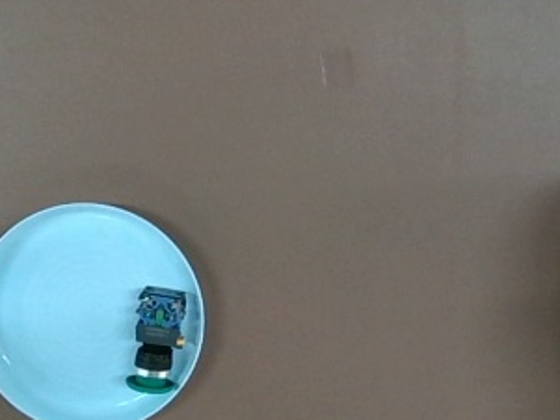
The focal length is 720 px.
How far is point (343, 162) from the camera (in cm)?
57.1
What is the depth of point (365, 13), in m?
0.562
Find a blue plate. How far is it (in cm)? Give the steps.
Location: (41, 313)
Edges: (4, 235), (169, 401)
Size in pixels = √((169 − 4)² + (401 − 235)²) = 234 px
Real size ≈ 18.5 cm
Depth = focal length × real size / size in pixels = 720 × 18.5 / 234 = 56.9 cm
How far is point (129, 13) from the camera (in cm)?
56.4
